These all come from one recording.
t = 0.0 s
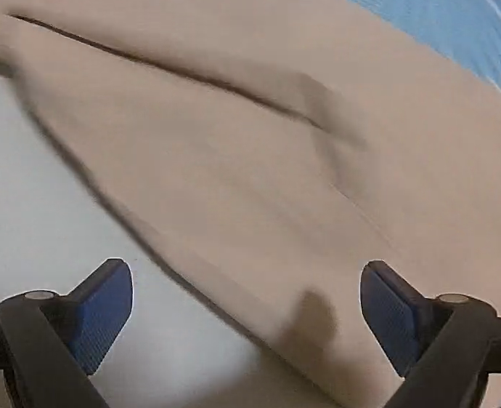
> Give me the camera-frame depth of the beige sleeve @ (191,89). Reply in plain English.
The estimated depth of the beige sleeve @ (191,89) from the camera is 23.7 cm.
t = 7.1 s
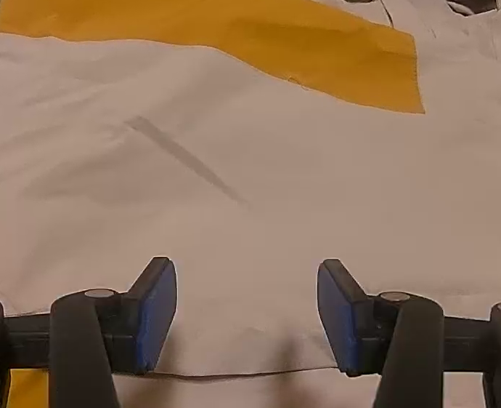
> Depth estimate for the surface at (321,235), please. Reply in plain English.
The surface at (321,235) is at a depth of 28.1 cm.
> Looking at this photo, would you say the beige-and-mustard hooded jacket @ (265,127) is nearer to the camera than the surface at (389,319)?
Nope
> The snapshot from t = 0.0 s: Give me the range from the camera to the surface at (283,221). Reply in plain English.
The depth of the surface at (283,221) is 22.5 cm.
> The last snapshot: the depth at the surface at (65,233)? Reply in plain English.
From the look of it, the surface at (65,233) is 25.0 cm from the camera.
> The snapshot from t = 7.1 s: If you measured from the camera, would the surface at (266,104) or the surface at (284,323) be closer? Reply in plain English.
Between the surface at (266,104) and the surface at (284,323), the one closer to the camera is the surface at (284,323).
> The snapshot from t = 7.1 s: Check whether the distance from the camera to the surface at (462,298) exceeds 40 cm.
Nope
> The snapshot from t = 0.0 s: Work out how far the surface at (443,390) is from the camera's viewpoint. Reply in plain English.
From the lens, the surface at (443,390) is about 7.3 cm away.
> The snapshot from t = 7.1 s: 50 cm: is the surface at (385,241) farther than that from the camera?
Nope
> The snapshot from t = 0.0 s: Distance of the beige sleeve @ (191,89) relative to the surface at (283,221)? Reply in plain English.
The distance separating the surface at (283,221) and the beige sleeve @ (191,89) is roughly 7.1 cm.
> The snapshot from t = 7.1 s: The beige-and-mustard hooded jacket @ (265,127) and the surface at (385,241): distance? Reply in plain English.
distance from the beige-and-mustard hooded jacket @ (265,127) to the surface at (385,241) is roughly 9.1 cm
